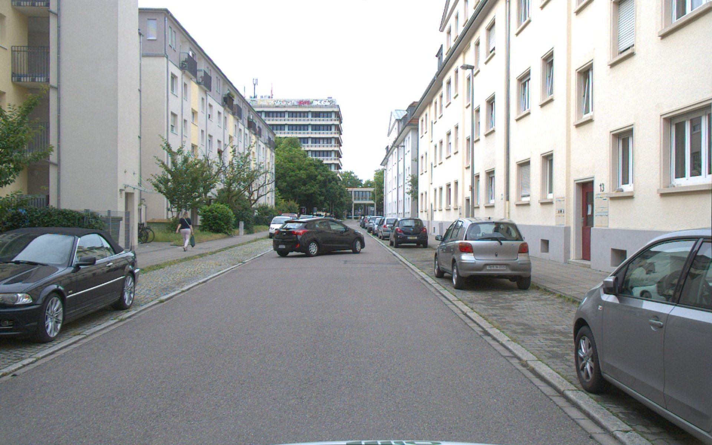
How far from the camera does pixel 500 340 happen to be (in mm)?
7572

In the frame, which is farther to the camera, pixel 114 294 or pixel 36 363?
pixel 114 294

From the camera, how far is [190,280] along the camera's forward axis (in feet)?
49.8

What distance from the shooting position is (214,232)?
39351 millimetres

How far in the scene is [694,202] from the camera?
11.2m

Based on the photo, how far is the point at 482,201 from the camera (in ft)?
91.3

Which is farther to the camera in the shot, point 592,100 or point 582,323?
point 592,100

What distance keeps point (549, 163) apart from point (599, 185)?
458 centimetres

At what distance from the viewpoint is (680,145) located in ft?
40.2

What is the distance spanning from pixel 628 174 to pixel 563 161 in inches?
138

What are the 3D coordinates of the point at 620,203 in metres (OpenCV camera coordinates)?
(6.13, -0.36, 14.15)

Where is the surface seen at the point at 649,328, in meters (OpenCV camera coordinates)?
(2.07, 0.75, 4.30)

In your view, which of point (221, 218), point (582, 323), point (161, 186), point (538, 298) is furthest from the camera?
point (161, 186)

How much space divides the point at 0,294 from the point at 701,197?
37.1 feet

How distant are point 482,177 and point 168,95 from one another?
25.6 m

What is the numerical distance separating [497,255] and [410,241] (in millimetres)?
17531

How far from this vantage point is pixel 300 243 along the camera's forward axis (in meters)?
22.4

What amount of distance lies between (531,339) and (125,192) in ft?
66.2

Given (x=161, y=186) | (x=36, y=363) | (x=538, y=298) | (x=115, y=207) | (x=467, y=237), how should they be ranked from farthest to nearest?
(x=161, y=186), (x=115, y=207), (x=467, y=237), (x=538, y=298), (x=36, y=363)

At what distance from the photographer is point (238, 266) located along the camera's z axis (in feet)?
63.1

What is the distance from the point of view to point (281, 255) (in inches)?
922

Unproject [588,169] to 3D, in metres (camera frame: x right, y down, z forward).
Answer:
(6.22, -1.29, 16.45)

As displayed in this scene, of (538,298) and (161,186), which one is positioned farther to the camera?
(161,186)
